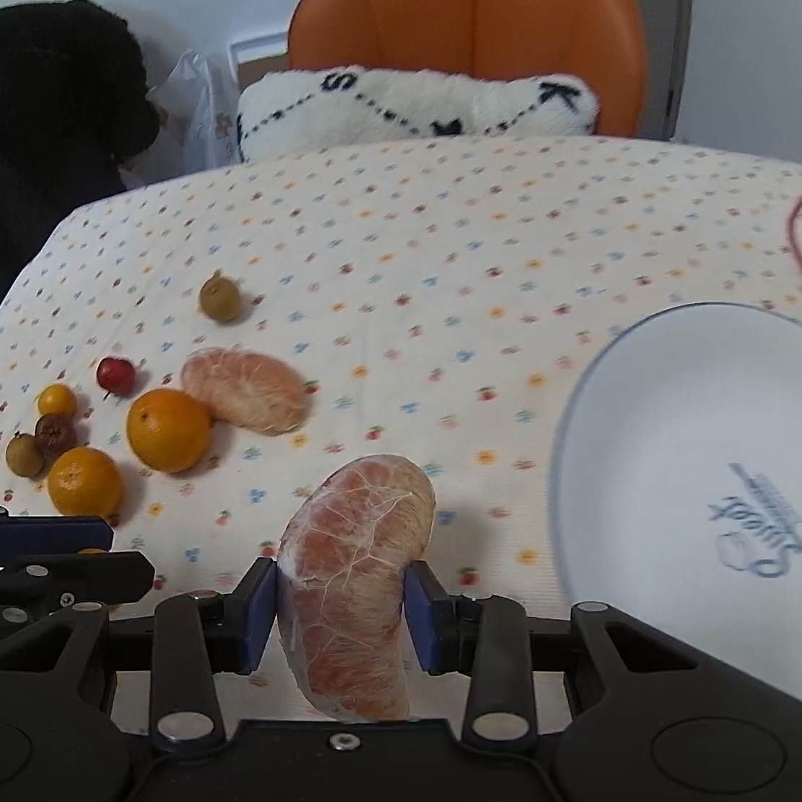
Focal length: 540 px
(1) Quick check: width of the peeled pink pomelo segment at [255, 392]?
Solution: Roughly 3.8 centimetres
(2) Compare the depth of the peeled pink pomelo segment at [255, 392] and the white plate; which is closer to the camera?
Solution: The white plate
